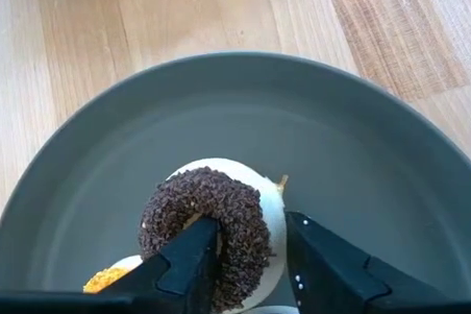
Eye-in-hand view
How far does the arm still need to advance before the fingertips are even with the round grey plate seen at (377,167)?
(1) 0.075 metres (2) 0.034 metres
2

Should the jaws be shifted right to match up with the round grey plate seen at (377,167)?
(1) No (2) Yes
2

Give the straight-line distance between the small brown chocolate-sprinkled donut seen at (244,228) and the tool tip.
0.005 metres.

